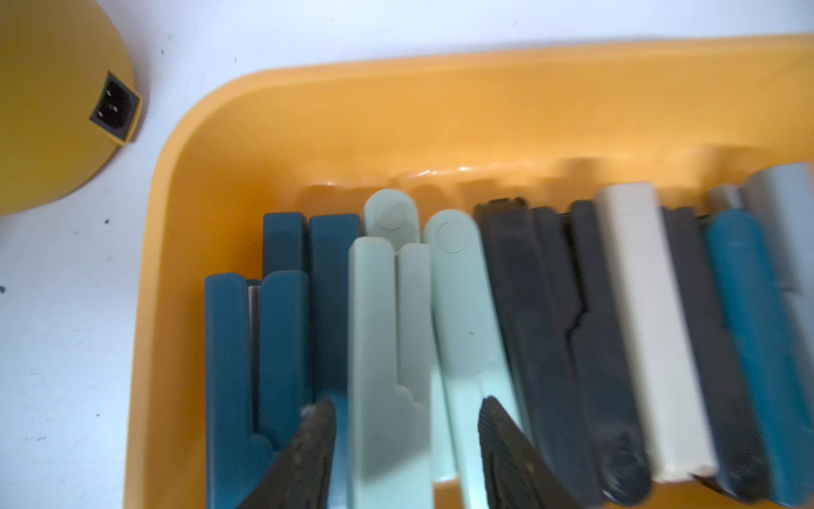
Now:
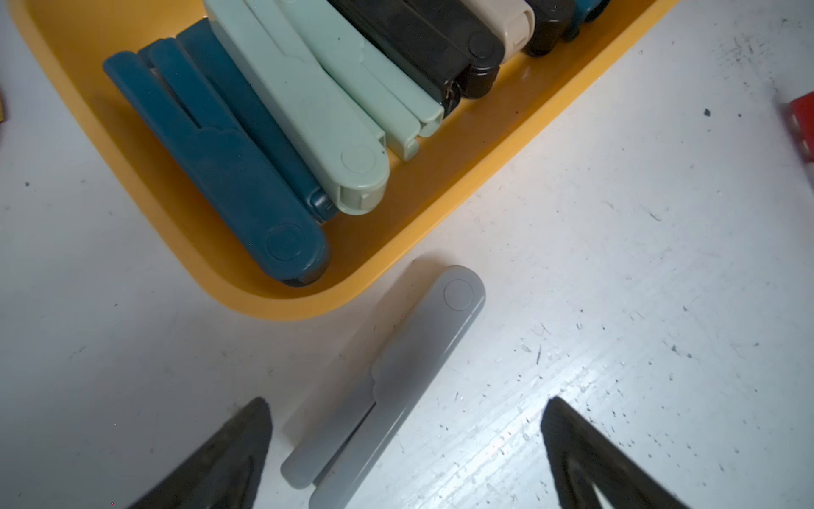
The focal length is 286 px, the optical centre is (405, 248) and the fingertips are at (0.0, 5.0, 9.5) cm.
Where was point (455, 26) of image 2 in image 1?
[603, 422]
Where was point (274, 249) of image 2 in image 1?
out of view
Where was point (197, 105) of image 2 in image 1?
[271, 393]
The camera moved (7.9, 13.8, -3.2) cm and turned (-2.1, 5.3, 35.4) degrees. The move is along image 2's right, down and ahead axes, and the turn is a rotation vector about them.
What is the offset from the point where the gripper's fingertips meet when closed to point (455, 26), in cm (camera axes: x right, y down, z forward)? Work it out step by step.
In image 1: (603, 422)
Lens distortion: small, but non-square pixels can throw off triangulation
Depth ~ 18.1 cm
Right of the camera ~ 3.2 cm
Down from the camera ~ -13.1 cm
From the fingertips = (right, down, depth) - fingertips = (3.2, -13.1, 18.1) - (0.0, 5.0, 9.5) = (3.2, -18.1, 8.6) cm
Between the fingers? no
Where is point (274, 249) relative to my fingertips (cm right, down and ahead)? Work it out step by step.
In image 1: out of view, so can't triangulate
Depth ~ 12.5 cm
Right of the camera = (x - centre x) * depth / focal length = (274 - 405) * 12.5 / 286 = -5.7 cm
Down from the camera = (y - centre y) * depth / focal length = (249 - 248) * 12.5 / 286 = 0.0 cm
From the fingertips = (right, down, depth) - fingertips = (-5.7, 0.0, 12.5) - (0.0, 5.0, 9.5) = (-5.7, -5.0, 3.0) cm
Between the fingers? no
